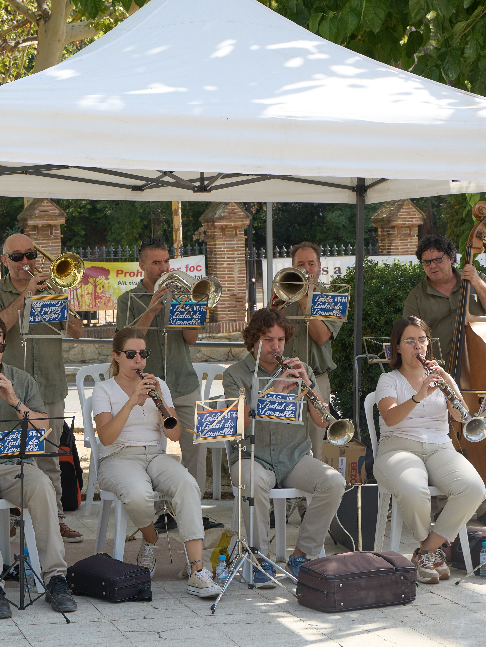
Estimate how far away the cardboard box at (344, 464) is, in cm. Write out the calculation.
Opposite edges: (321, 459), (364, 459)
Actual size: about 25.2 cm
Size in the image = 364 - 321 = 43 px
Focal length: about 950 px
Distance = focal length * actual size / size in the image = 950 * 25.2 / 43 = 556.7 cm
